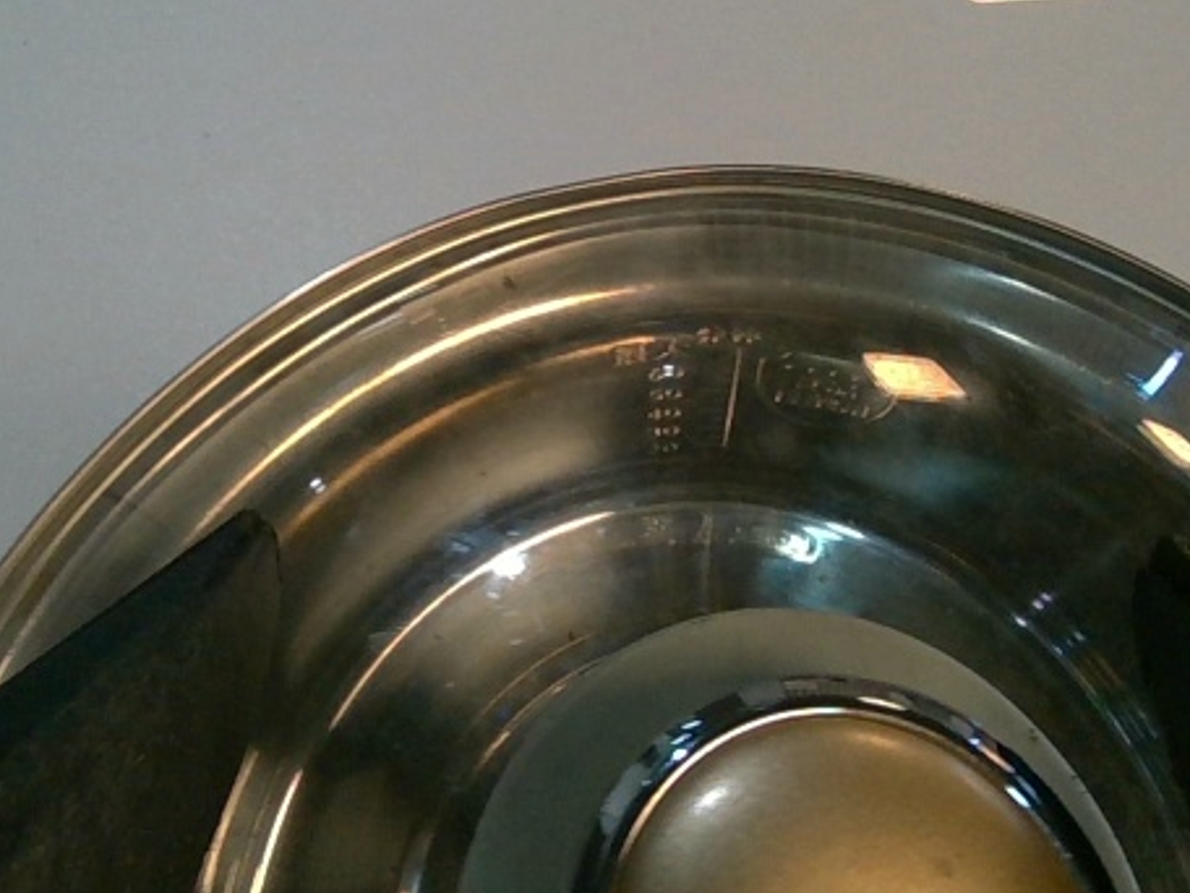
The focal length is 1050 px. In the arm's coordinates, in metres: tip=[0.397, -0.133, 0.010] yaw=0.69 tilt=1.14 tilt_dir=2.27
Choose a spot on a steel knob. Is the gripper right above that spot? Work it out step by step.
Steel knob: pixel (846, 847)
Spot straight below the gripper: (680, 661)
Gap right in the image ≈ 0.009 m
Gap up in the image ≈ -0.027 m
Image right, in the arm's axes = (cos(yaw), sin(yaw)) = (cos(0.69), sin(0.69)) = (0.771, 0.637)
Image up, in the arm's axes = (-sin(yaw), cos(yaw)) = (-0.637, 0.771)
Move = gap right × image right + gap up × image up = 0.009 × (0.771, 0.637) + (-0.027) × (-0.637, 0.771) = (0.024, -0.015) m
Goal = tip + move = (0.397, -0.133) + (0.024, -0.015) = (0.421, -0.148) m
Distance to move = √(0.024² + (-0.015)²) = 0.028 m
Lined up (within 0.02 m)? 0.028 ≥ 0.02, so no
